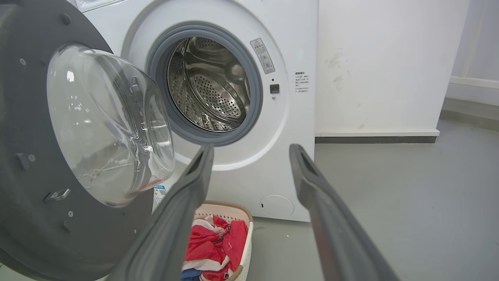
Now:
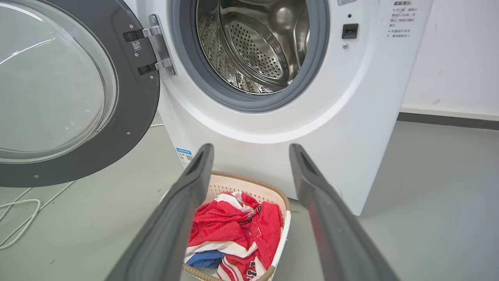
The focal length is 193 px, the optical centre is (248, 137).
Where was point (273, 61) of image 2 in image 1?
[231, 103]
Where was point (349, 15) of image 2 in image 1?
[272, 79]
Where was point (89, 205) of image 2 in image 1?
hidden
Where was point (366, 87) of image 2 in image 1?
[291, 122]
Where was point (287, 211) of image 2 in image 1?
[251, 222]
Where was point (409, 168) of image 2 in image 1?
[347, 179]
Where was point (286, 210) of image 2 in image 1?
[250, 222]
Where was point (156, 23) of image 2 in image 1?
[135, 83]
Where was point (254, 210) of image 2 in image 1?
[224, 230]
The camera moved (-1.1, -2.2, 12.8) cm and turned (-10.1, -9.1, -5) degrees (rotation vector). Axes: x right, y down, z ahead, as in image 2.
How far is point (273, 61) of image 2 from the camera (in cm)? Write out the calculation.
In image 1: (231, 103)
Lens distortion: small
Corrected for the turn = (231, 103) rotated by (10.1, 9.1, 5) degrees = (266, 66)
Parallax in x = 266 - 273 = -7 px, too small to triangulate
Depth ≈ 75.5 cm
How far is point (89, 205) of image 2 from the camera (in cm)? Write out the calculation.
In image 1: hidden, so can't triangulate
Depth ≈ 72.1 cm
